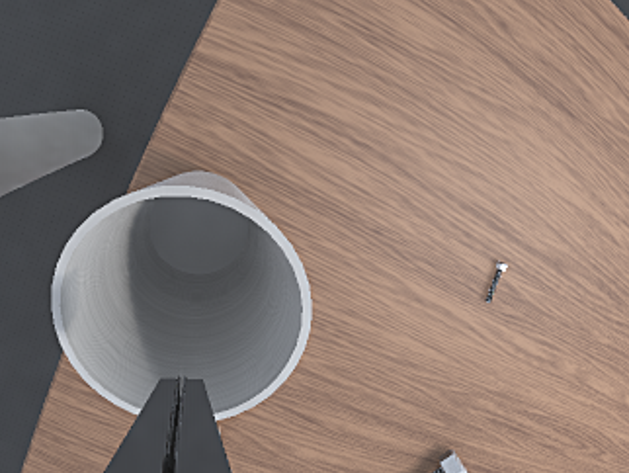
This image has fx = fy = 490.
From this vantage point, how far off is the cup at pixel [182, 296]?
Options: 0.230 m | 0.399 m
0.230 m
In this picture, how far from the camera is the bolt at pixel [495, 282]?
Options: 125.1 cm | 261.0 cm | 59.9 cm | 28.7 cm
28.7 cm
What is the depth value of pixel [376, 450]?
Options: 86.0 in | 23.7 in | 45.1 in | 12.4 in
12.4 in
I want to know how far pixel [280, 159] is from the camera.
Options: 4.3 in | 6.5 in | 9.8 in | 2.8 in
9.8 in
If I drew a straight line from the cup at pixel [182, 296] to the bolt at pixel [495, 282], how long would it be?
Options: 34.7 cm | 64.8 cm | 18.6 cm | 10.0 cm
18.6 cm
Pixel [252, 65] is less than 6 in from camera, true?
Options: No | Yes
No
